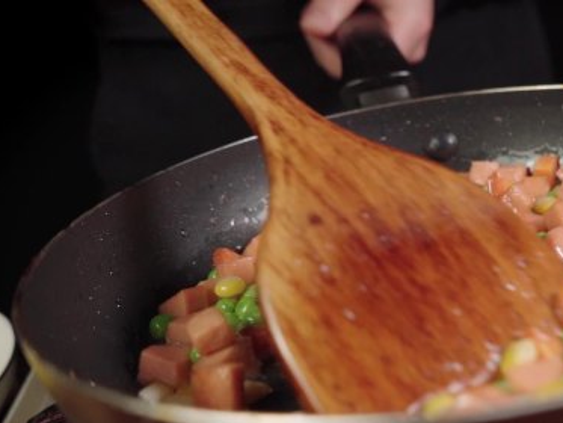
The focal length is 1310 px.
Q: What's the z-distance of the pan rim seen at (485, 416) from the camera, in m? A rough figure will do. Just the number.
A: 0.38
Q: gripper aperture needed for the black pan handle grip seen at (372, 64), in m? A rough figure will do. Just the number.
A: 0.03
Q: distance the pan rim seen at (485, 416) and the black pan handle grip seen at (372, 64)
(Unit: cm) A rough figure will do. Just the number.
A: 33
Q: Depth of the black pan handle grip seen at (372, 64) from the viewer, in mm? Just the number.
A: 666
